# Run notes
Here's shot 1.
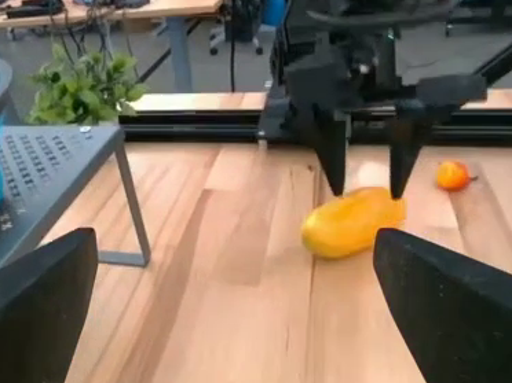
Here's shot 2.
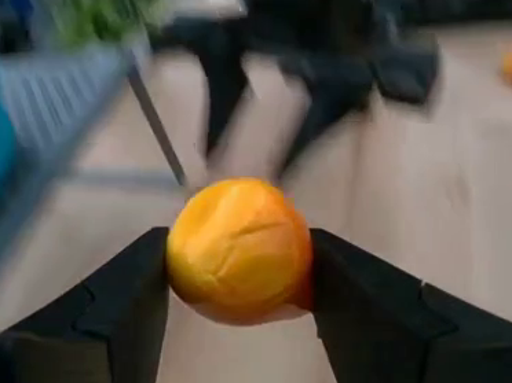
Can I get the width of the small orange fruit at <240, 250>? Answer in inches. 1.2
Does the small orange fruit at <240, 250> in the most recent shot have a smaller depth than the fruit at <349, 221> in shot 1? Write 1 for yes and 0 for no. 1
